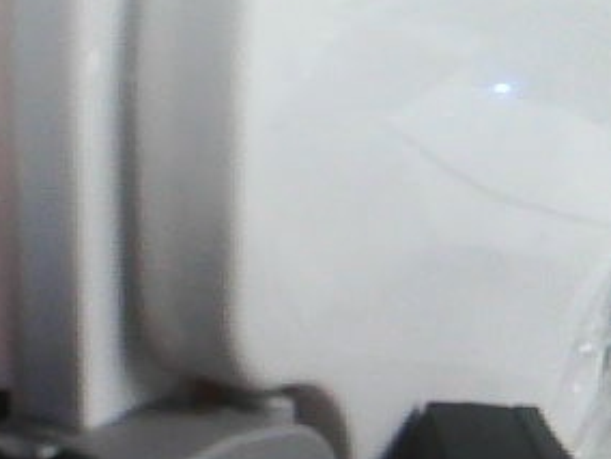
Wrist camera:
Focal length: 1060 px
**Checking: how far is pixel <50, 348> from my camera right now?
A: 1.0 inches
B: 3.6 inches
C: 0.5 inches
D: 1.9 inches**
B

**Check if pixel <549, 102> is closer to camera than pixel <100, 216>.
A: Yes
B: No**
B

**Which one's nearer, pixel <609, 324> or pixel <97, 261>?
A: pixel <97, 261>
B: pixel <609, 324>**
A

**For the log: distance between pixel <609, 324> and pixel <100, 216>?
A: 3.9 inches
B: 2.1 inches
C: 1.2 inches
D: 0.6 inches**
A

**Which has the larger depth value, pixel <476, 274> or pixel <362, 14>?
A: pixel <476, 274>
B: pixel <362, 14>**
A

